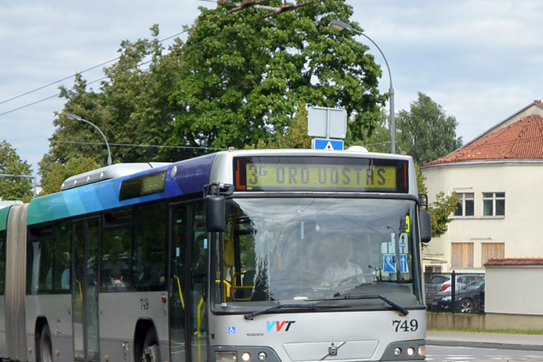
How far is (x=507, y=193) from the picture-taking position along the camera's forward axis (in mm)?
65559

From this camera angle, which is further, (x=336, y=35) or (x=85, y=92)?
(x=85, y=92)

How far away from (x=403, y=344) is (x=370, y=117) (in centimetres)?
4240

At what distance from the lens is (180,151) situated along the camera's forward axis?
5957cm

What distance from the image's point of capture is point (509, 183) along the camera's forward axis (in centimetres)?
6563

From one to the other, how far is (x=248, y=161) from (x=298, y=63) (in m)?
41.9

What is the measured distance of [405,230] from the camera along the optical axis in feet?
45.4

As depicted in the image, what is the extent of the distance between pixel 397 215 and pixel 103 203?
4646 millimetres

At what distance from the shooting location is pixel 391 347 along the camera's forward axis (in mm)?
13554

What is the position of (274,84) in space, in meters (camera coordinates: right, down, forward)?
(0.13, -4.18, 53.16)

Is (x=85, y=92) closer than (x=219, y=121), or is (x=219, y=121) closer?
(x=219, y=121)

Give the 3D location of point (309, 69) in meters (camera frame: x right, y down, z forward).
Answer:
(1.72, -5.01, 55.29)

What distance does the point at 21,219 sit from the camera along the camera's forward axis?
20291 mm

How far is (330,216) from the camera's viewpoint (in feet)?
44.3

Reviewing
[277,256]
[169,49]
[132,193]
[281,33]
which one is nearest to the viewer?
[277,256]

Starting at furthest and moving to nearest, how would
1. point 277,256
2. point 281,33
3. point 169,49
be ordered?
point 169,49 → point 281,33 → point 277,256

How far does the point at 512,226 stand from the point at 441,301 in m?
23.3

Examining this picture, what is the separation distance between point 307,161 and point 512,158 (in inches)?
2108

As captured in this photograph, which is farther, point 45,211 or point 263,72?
point 263,72

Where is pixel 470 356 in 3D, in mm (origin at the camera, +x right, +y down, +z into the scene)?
(4263, 3754, 26425)

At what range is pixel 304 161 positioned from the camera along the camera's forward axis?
1363cm

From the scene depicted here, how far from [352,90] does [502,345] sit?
2499 centimetres

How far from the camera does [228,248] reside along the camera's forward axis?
13115mm
